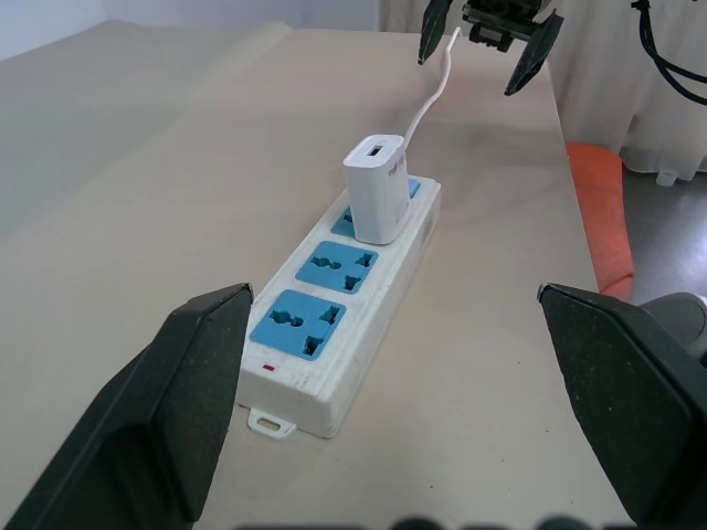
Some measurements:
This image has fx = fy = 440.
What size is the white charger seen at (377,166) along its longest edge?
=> 2.2 in
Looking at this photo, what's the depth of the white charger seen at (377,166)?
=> 8.0 in
